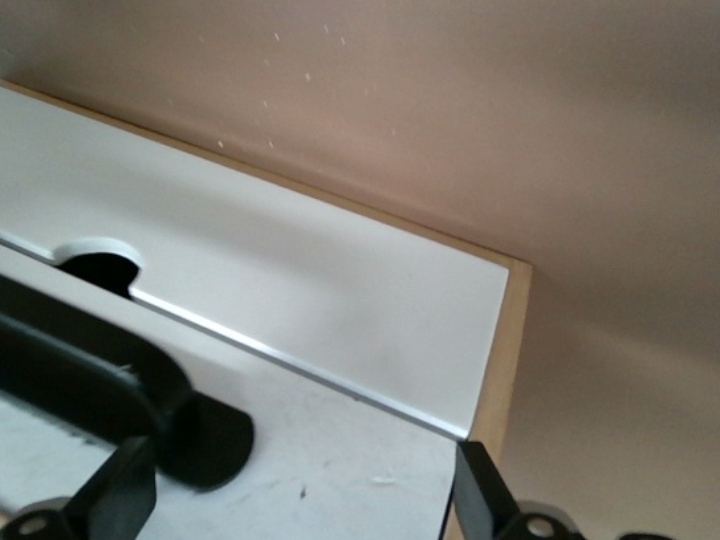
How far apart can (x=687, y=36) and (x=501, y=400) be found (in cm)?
14.8

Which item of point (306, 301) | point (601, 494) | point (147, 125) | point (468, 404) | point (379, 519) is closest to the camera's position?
point (379, 519)

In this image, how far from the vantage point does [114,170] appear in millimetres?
265

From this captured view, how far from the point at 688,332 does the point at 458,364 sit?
126 mm

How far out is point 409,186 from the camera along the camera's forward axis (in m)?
0.256

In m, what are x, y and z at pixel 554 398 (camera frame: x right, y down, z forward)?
(0.115, 0.076, 0.307)

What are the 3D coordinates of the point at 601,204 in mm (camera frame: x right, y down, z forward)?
(106, -29, 228)

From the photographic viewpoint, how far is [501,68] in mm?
208

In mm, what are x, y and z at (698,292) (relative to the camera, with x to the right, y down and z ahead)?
(155, 10, 238)

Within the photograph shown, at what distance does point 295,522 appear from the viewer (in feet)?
0.528

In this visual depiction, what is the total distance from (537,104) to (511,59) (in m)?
0.022

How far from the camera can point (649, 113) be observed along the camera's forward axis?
0.200m

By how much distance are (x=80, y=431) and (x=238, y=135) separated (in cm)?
16.5

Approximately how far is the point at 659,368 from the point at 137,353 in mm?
252

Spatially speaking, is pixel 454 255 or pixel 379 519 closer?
pixel 379 519

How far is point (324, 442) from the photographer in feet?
0.593

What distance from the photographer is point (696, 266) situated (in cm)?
23.0

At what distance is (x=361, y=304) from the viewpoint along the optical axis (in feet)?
0.748

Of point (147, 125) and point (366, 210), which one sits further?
point (147, 125)

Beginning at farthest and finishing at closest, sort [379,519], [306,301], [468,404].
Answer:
[306,301] → [468,404] → [379,519]

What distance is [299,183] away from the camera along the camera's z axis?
0.915 ft

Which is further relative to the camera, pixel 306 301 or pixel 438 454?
pixel 306 301

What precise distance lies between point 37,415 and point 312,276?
11.9 centimetres
